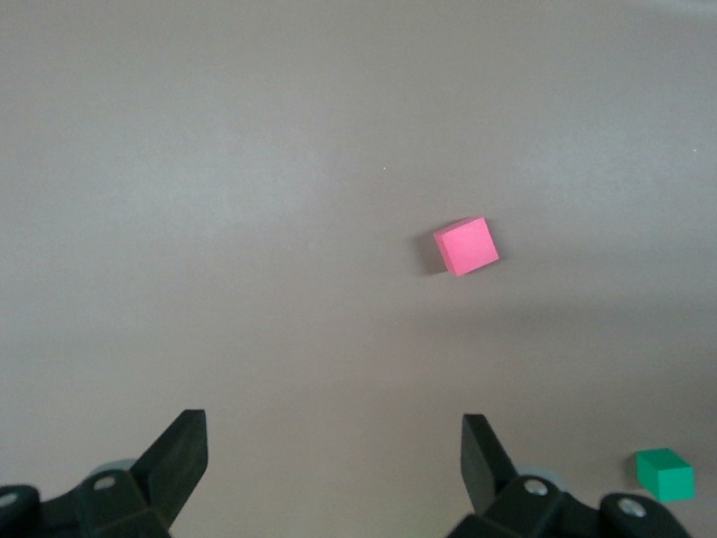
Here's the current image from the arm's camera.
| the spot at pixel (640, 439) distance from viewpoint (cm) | 65.8 |
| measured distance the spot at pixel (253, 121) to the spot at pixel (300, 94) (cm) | 7.5 |
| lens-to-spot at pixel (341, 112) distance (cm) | 59.6 |
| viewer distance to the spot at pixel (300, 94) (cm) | 59.4 |
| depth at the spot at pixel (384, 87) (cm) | 59.1 |
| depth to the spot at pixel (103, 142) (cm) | 60.5 |
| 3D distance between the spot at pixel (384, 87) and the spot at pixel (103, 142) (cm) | 40.1 |
